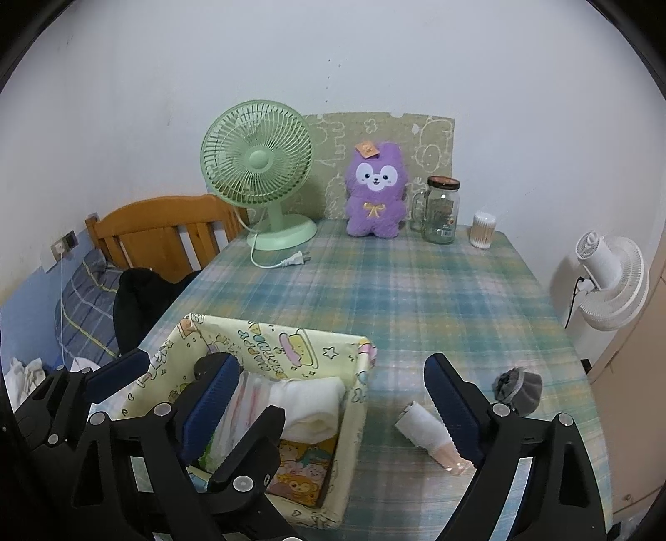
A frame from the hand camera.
Between the wooden headboard located at (162,233) and the green-and-blue plaid tablecloth located at (416,283), which is at greater depth?
Answer:
the wooden headboard
Tell me how far into the scene the surface at (447,263) sits, measured from the camera. Answer in inches. Round it.
Answer:
18 in
Is the purple plush toy located at (377,192) less than 13 in away from where the picture was taken?
Answer:
no
How far is it from the wooden headboard located at (162,233) over to the purple plush toy located at (377,192) in inches? Round it.
Answer:
29 in
Range to the surface at (356,253) in inches? Round it.
Answer:
20 in
Depth to the surface at (343,499), please. Answer in inches. Round it.
Answer:
4 in
i need the depth for the cotton-swab container located at (483,231)
Answer in inches. Round it.
Answer:
19 in
Tell me the distance from the camera to the green desk fan located at (258,167). Answer in inches. Round it.
Answer:
16 in
